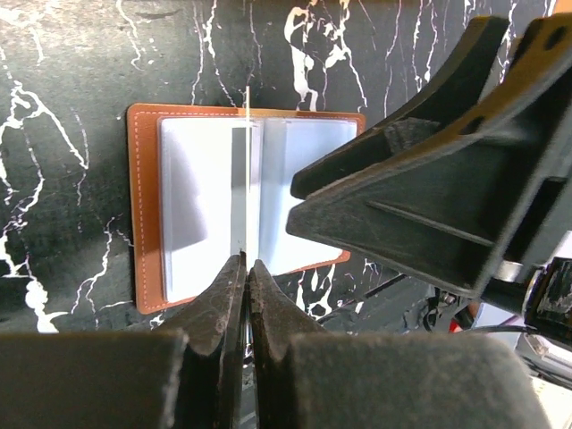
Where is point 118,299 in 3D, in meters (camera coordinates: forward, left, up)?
(0.187, 0.084, -0.043)

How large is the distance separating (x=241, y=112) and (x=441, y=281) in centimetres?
12.6

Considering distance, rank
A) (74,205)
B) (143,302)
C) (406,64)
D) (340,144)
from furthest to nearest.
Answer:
(406,64) → (340,144) → (143,302) → (74,205)

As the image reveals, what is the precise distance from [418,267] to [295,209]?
56 millimetres

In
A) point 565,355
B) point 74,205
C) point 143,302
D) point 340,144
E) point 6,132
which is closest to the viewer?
point 6,132

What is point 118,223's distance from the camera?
0.583 ft

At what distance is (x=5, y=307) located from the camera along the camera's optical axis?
0.153 metres

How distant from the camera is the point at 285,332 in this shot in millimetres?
77

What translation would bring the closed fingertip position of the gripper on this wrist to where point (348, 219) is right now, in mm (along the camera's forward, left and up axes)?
(18, -41, 17)

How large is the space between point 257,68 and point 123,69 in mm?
75

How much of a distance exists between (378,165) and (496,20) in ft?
0.288

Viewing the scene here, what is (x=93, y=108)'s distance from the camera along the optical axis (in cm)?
15.9

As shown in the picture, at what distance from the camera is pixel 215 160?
0.195 meters

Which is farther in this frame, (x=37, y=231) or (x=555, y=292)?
(x=555, y=292)

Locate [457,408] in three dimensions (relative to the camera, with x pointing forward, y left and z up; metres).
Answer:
(0.031, -0.013, -0.015)

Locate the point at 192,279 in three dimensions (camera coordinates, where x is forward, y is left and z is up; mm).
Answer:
(202, 50, -34)

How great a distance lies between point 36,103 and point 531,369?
85.8cm

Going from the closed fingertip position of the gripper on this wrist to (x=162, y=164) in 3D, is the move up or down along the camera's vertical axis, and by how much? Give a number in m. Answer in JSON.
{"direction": "up", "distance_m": 0.043}

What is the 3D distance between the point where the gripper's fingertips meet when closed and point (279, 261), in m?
0.097

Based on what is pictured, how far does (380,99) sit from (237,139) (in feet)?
0.450

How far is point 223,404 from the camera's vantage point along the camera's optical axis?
0.059 metres

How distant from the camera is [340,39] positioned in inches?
9.79

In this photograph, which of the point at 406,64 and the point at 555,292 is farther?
the point at 555,292

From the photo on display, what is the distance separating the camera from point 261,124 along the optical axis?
0.211 metres

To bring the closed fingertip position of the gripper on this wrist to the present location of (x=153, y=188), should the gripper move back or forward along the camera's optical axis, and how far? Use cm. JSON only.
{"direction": "forward", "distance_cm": 3.3}

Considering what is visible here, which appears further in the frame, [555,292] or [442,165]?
[555,292]

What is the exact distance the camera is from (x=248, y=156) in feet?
0.682
